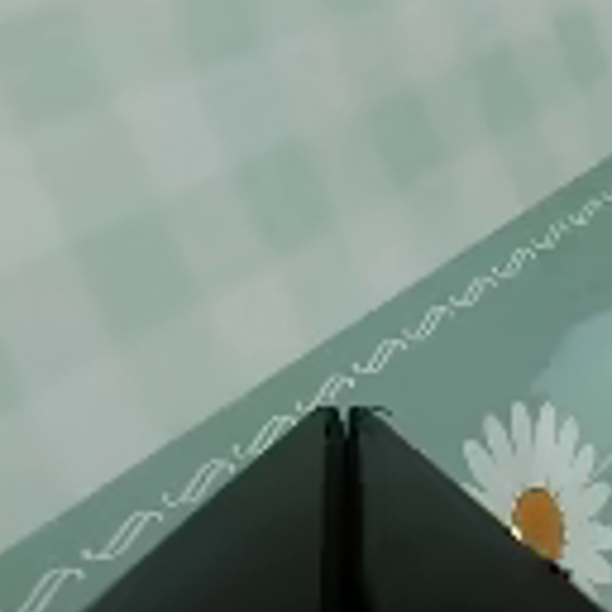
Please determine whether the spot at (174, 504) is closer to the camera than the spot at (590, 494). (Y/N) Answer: Y
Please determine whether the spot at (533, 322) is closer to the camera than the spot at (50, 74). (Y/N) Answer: N
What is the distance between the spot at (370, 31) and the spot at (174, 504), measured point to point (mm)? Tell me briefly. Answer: About 228 millimeters, straight-line.
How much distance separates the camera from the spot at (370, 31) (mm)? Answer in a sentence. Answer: That's 506 millimeters.
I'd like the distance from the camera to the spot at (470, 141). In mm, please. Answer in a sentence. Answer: Its depth is about 540 millimeters.
